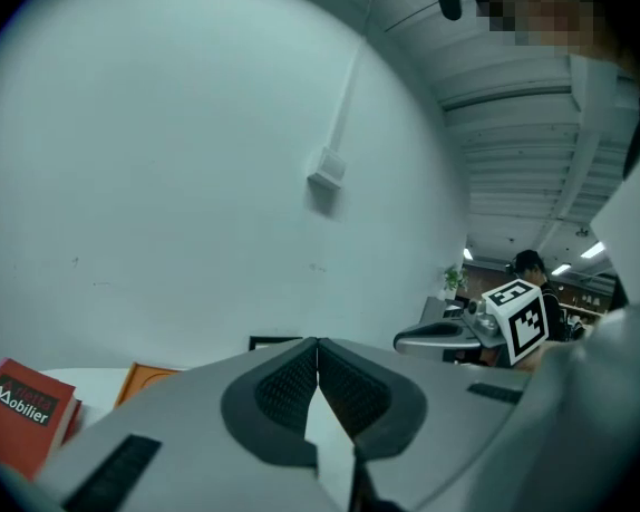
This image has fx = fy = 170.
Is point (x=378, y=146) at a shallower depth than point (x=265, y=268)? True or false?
False.
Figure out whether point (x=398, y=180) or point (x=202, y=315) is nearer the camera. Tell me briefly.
That's point (x=202, y=315).
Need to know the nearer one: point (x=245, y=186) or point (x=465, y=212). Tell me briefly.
Point (x=245, y=186) is closer to the camera.
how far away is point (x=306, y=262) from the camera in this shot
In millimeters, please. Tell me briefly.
Looks like 458mm.
